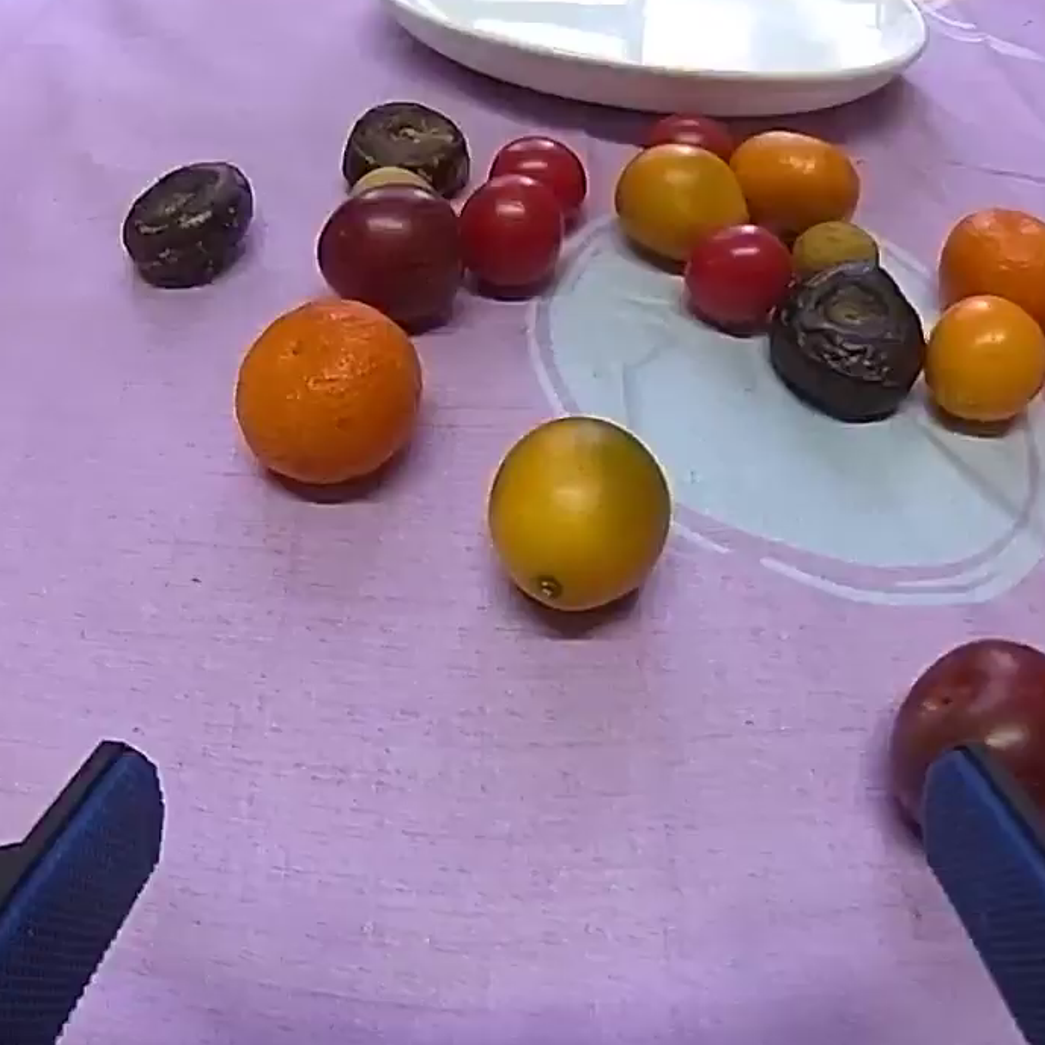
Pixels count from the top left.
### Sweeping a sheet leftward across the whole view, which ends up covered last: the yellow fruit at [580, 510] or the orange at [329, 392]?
the orange

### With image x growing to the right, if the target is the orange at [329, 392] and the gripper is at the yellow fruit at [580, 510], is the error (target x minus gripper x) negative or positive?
negative

